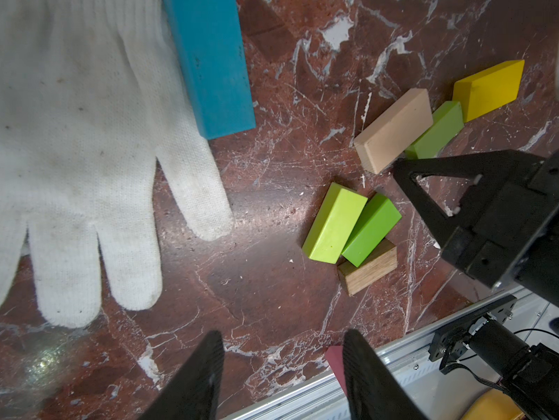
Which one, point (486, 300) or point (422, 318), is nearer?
point (422, 318)

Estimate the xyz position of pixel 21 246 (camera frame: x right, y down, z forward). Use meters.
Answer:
(-0.135, 0.018, 0.125)

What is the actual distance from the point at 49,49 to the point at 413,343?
18.74 inches

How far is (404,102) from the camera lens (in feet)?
0.556

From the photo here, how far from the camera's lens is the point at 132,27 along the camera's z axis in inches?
4.14

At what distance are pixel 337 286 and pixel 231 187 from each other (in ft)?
0.498

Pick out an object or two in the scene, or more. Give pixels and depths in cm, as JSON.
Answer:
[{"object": "blue block", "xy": [210, 66], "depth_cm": 11.3}, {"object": "lime block", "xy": [333, 224], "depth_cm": 18.6}, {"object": "glove", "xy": [57, 146], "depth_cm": 11.4}]

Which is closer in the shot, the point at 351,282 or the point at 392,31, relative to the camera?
the point at 392,31

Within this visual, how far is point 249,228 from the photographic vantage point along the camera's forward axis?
17.7 cm

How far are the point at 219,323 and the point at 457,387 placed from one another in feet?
2.154

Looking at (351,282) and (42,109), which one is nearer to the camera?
(42,109)

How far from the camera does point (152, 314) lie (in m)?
0.176

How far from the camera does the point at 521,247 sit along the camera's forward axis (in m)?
0.103

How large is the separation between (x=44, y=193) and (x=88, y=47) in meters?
0.069

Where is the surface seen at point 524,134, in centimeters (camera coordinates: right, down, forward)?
(27.4, -7.8, 25.6)

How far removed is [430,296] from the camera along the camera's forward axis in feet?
1.062

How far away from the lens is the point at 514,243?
0.344 ft

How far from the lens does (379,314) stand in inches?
11.55
